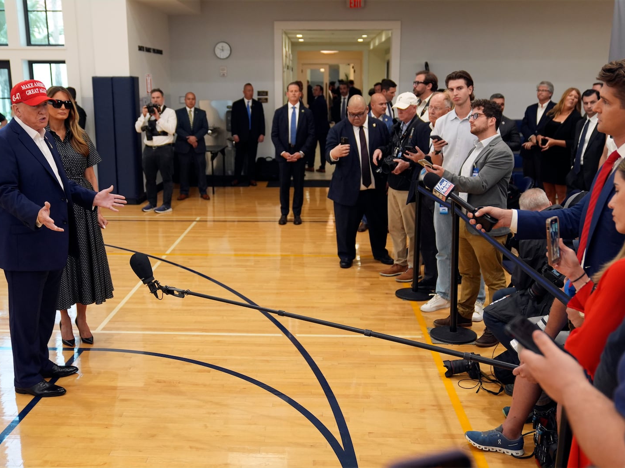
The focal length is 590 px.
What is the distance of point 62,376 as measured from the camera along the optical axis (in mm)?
4004

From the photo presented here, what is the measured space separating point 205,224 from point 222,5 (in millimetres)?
5439

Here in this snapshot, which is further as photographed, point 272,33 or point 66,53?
point 272,33

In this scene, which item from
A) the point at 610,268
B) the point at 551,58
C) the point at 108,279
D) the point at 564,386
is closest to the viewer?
the point at 564,386

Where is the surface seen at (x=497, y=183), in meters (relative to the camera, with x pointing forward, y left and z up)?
(4.36, -1.36, 0.37)

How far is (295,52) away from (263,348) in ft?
50.1

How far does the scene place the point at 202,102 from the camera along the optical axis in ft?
39.5

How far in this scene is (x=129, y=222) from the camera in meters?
8.63

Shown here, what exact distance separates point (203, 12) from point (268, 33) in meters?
1.34

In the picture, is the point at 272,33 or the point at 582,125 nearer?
the point at 582,125

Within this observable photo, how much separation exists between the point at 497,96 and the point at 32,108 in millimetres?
6997

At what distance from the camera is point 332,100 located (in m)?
18.8

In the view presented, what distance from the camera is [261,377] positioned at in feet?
13.2

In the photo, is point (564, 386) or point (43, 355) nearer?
point (564, 386)

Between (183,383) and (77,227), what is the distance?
1379 millimetres

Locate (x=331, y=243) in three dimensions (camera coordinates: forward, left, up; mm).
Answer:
(7594, -239, -121)

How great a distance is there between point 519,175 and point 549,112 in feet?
5.38

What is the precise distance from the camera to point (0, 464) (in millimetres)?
3047

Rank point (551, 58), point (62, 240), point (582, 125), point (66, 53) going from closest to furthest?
point (62, 240) → point (582, 125) → point (66, 53) → point (551, 58)

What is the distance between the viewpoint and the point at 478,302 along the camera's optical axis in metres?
5.23

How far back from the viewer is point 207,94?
39.7 ft

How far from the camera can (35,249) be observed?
353 cm

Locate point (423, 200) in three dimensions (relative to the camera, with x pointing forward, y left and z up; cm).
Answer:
(550, -103, 32)
